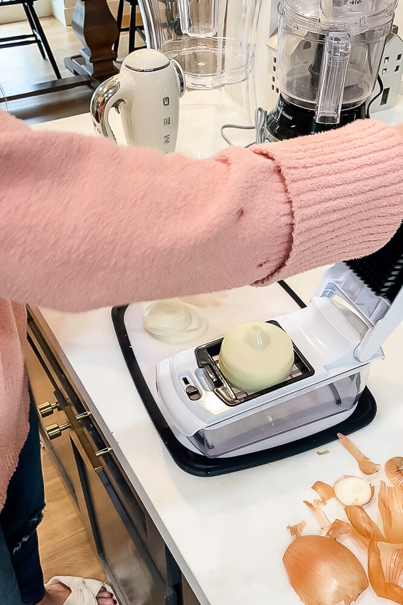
Query: How big is the chrome kettle lid near (145, 60) along its longest side?
Result: 0.3 ft
Query: Looking at the picture, what's the actual width of the white kettle near (142, 100)?
Result: 0.6 ft
Query: Compute the norm of the vector from the chrome kettle lid near (145, 60) to the white kettle near (142, 100).
Result: 0.2 ft
Query: In this picture, how far from the camera is the chrome kettle lid near (145, 60)?
Result: 4.9 ft
